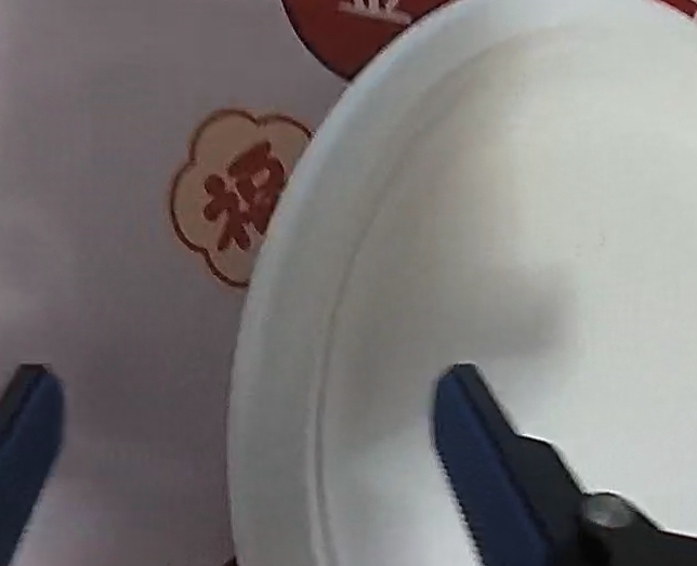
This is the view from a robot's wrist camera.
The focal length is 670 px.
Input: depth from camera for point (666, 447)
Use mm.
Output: 182 mm or so.
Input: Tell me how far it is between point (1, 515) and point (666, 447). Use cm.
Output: About 17.6 cm apart.
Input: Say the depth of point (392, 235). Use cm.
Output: 15.5 cm, roughly.
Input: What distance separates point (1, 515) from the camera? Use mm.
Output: 82 mm from the camera.
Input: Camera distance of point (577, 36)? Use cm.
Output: 16.7 cm or so.
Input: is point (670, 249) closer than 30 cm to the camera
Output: Yep.
